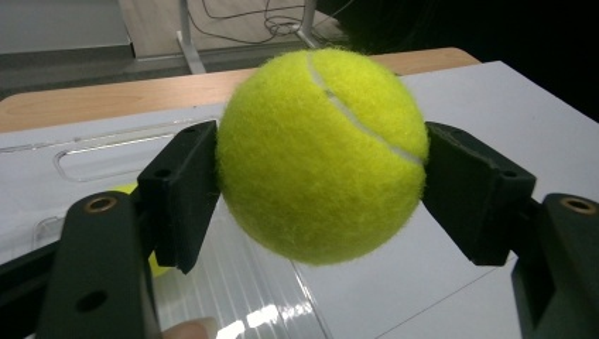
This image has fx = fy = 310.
- I'm wondering whether the tennis ball at pixel (321,157) is less wide than 100 mm.
- yes
- Checking: how far is the tennis ball at pixel (321,157) from my camera right now? Tell me briefly.
- It's about 81 mm away.
